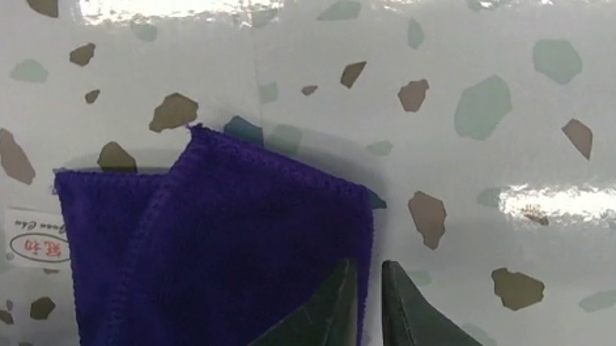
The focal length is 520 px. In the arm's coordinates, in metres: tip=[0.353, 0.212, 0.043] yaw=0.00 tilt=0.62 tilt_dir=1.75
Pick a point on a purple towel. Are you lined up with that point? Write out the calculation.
Purple towel: at (198, 255)
Going straight down, the gripper lands at: (378, 244)
Error right in the picture ≈ -0.060 m
Error up in the picture ≈ -0.003 m
Picture right, in the arm's axes = (cos(yaw), sin(yaw)) = (cos(0.00), sin(0.00)) = (1.000, 0.000)
Picture up, in the arm's axes = (-sin(yaw), cos(yaw)) = (0.000, 1.000)
Move = error right · picture right + error up · picture up = -0.060 · (1.000, 0.000) + (-0.003) · (0.000, 1.000) = (-0.060, -0.003) m
Target = tip + move = (0.353, 0.212) + (-0.060, -0.003) = (0.293, 0.209) m
Length of the move = √((-0.060)² + (-0.003)²) = 0.060 m
Lined up (within 0.02 m)? 0.060 ≥ 0.02, so no
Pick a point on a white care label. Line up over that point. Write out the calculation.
White care label: at (35, 235)
Going straight down, the gripper lands at: (378, 244)
Error right in the picture ≈ -0.133 m
Error up in the picture ≈ -0.004 m
Picture right, in the arm's axes = (cos(yaw), sin(yaw)) = (cos(0.00), sin(0.00)) = (1.000, 0.000)
Picture up, in the arm's axes = (-sin(yaw), cos(yaw)) = (0.000, 1.000)
Move = error right · picture right + error up · picture up = -0.133 · (1.000, 0.000) + (-0.004) · (0.000, 1.000) = (-0.133, -0.004) m
Target = tip + move = (0.353, 0.212) + (-0.133, -0.004) = (0.220, 0.208) m
Length of the move = √((-0.133)² + (-0.004)²) = 0.133 m
Lined up before moving (within 0.02 m)? 0.133 ≥ 0.02, so no
